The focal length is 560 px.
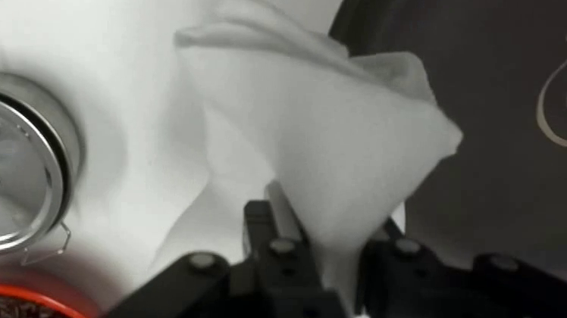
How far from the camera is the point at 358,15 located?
0.808 ft

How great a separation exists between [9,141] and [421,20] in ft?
0.717

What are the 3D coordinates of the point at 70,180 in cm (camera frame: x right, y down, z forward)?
(-11.7, 1.2, 29.2)

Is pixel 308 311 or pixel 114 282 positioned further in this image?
pixel 114 282

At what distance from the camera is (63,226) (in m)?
0.344

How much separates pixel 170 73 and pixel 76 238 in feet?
0.437

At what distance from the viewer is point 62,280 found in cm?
35.3

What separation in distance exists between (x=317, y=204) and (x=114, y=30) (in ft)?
0.623

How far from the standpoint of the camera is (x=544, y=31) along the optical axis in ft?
0.966

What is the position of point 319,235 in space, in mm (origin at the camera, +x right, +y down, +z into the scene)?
(9, 20, 148)

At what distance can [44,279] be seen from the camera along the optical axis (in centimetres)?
33.3

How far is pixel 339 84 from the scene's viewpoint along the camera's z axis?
0.156 metres

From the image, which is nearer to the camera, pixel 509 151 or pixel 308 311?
pixel 308 311

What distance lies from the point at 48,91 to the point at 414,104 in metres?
0.228

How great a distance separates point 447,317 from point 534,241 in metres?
0.275

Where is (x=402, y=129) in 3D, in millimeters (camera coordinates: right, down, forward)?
(31, -8, 151)

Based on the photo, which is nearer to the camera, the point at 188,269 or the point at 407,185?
the point at 188,269

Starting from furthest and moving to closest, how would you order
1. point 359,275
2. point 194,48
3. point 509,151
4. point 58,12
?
point 509,151
point 58,12
point 194,48
point 359,275

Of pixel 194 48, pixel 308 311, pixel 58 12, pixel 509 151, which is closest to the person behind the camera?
pixel 308 311

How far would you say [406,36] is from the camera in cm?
28.8

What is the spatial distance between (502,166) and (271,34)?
20.0 cm

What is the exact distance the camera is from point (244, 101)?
171 millimetres

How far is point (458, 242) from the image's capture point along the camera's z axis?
13.64 inches
